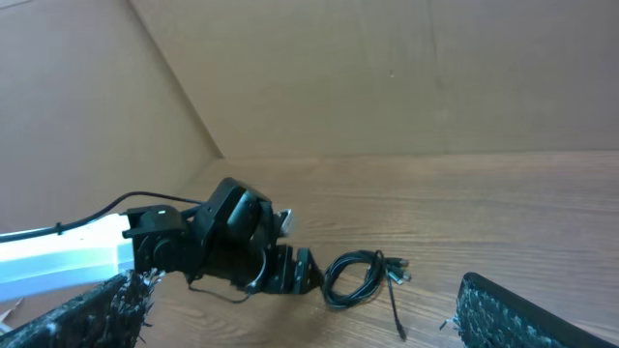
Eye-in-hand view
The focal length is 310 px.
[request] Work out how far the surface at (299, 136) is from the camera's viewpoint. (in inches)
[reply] The depth is 38.3 in.
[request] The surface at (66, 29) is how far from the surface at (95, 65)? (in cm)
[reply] Straight line: 10.5 cm.
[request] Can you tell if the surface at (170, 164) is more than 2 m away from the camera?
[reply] No
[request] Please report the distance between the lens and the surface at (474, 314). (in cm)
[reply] It's roughly 8.6 cm from the lens.
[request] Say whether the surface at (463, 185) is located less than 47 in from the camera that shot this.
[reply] Yes
